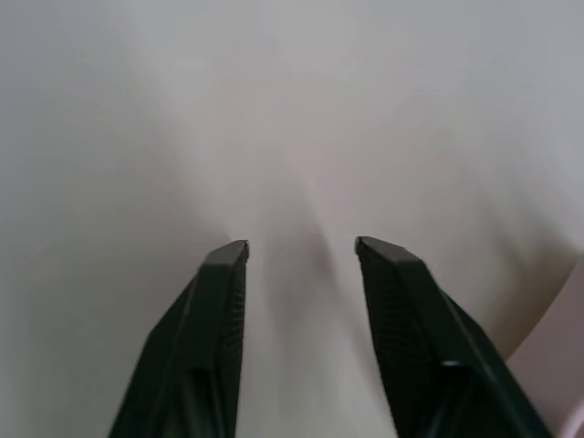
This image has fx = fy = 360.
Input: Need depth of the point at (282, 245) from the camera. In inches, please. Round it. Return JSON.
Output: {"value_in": 4}
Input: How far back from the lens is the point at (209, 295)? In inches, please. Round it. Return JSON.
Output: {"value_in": 3}
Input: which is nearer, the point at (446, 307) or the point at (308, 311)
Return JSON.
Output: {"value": "point at (446, 307)"}
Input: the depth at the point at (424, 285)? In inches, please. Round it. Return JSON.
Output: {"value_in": 3}
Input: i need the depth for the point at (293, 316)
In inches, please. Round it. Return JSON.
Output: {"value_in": 4}
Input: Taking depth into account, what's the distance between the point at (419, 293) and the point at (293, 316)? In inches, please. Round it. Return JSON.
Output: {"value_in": 2}
